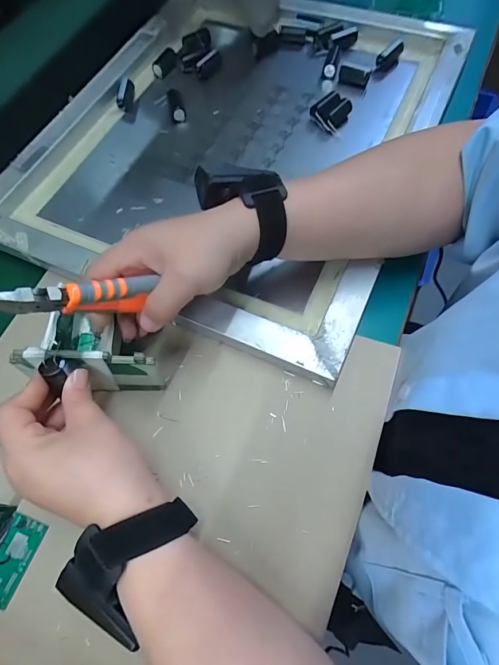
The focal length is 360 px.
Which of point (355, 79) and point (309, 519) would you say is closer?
point (309, 519)

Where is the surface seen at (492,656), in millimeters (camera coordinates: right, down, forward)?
(100, 133, 139)

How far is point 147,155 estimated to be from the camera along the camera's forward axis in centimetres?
45.5

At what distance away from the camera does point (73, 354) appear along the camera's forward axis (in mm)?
260

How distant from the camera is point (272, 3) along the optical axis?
0.540 meters

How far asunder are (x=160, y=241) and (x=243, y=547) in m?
0.227

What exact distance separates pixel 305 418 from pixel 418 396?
3.84 inches

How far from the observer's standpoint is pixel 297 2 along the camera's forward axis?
0.548 metres

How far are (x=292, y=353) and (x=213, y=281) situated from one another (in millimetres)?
93

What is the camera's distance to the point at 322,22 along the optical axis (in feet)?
1.732

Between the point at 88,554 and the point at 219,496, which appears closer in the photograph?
the point at 88,554

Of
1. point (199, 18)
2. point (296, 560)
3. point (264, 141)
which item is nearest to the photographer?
point (296, 560)

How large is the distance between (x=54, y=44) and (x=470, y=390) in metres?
0.801

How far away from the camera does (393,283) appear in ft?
1.136

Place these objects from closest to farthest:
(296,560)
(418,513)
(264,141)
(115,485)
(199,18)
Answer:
(418,513) → (115,485) → (296,560) → (264,141) → (199,18)

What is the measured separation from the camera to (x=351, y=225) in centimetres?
30.7

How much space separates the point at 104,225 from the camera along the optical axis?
402mm

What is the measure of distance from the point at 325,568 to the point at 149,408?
0.185 meters

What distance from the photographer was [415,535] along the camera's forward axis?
0.590 ft

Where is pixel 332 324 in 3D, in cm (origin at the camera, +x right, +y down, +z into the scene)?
(7.1, -0.5, 31.4)

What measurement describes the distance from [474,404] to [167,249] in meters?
0.211

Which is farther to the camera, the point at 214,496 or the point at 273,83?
the point at 273,83

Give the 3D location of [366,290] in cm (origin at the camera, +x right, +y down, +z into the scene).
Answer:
(10.5, -3.6, 32.9)
